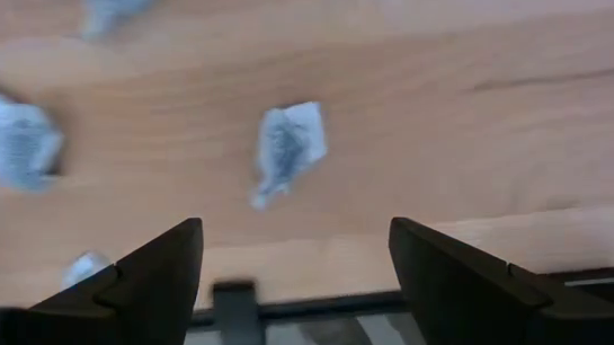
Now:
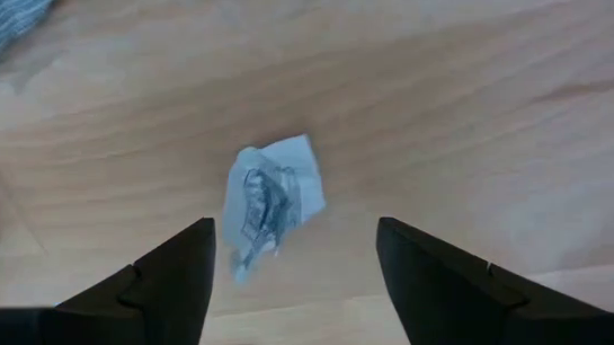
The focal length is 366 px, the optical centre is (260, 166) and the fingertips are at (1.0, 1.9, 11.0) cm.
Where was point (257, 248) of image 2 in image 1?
[274, 184]
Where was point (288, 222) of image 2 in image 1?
[300, 164]
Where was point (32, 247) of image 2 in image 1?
[98, 178]
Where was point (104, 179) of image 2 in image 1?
[165, 126]
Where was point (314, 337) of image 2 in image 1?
[305, 270]
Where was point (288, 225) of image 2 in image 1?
[299, 166]
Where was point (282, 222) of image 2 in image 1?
[295, 163]
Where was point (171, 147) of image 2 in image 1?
[220, 104]
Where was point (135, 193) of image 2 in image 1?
[186, 138]
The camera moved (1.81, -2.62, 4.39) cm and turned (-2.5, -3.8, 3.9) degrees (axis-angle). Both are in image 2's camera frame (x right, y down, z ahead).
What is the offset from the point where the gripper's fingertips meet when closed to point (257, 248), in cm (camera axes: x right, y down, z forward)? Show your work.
Same point in image 1: (274, 184)
Lens distortion: small
With the camera's turn undone = (274, 184) rotated by (2.5, 3.8, -3.9) degrees = (299, 166)
Shift in y = 166 - 248 = -82 px
Pixels from centre = 166 - 166 = 0 px
Depth = (focal length * move down - pixels from centre * move ahead) / shift = (366 * (-2.62) - 0 * 4.39) / (-82) = (-958.92 - 0) / (-82) = -958.92 / (-82) = 11.7 cm
Right of the camera = (x - centre x) * depth / focal length = (257 - 260) * 11.7 / 366 = -0.1 cm
Down from the camera = (y - centre y) * depth / focal length = (248 - 166) * 11.7 / 366 = 2.6 cm
From the fingertips = (right, down, depth) - fingertips = (-0.1, 2.6, 11.7) - (1.0, 1.9, 11.0) = (-1.1, 0.7, 0.7) cm
Between the fingers? yes
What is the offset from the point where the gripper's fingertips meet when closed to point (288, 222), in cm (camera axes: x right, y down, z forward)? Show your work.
Same point in image 1: (300, 164)
Lens distortion: small
With the camera's turn undone = (300, 164) rotated by (2.5, 3.8, -3.9) degrees = (324, 144)
Shift in y = 144 - 222 = -78 px
Pixels from centre = 144 - 166 = -22 px
Depth = (focal length * move down - pixels from centre * move ahead) / shift = (366 * (-2.62) - (-22) * 4.39) / (-78) = (-958.92 - (-96.58)) / (-78) = -862.34 / (-78) = 11.1 cm
Right of the camera = (x - centre x) * depth / focal length = (288 - 260) * 11.1 / 366 = 0.8 cm
Down from the camera = (y - centre y) * depth / focal length = (222 - 166) * 11.1 / 366 = 1.7 cm
From the fingertips = (right, down, depth) - fingertips = (0.8, 1.7, 11.1) - (1.0, 1.9, 11.0) = (-0.2, -0.2, 0.1) cm
Between the fingers? yes
